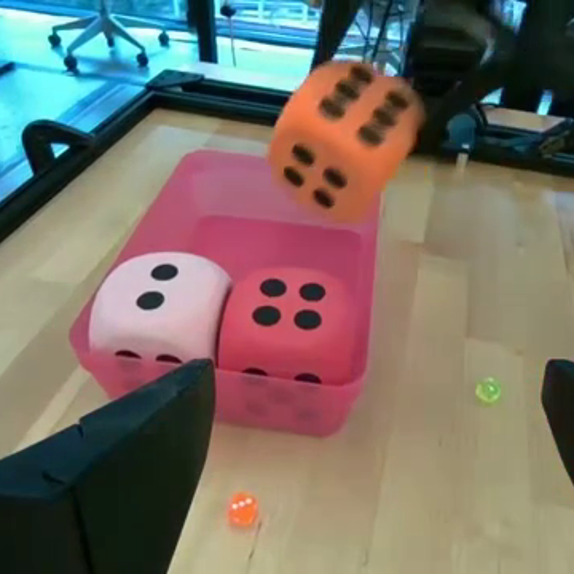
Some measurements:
(1) With only rightward moves allowed in the camera's view, which of the red die at column 287, row 319 or the pale pink die at column 160, row 303 should be moved to close the gap between them?
Solution: the pale pink die
(2) If the red die at column 287, row 319 were in the middle of the frame, which direction, right or left, would the camera turn to put the pale pink die at column 160, row 303 there instead?
Solution: left
